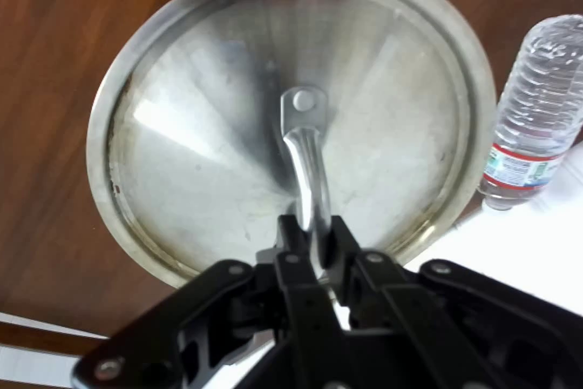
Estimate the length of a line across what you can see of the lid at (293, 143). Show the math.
Physical span ≈ 18.5 cm
Edge pixels: (87, 143), (490, 143)
Span in the image = 490 - 87 = 403 px
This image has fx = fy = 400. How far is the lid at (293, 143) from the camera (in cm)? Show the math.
Distance = focal length * physical span / span in the image = 400 * 18.5 / 403 = 18.4 cm
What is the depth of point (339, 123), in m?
0.173
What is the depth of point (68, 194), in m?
0.417
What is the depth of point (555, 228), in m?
0.453
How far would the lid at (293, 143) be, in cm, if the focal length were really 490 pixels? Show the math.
Distance = focal length * physical span / span in the image = 490 * 18.5 / 403 = 22.5 cm
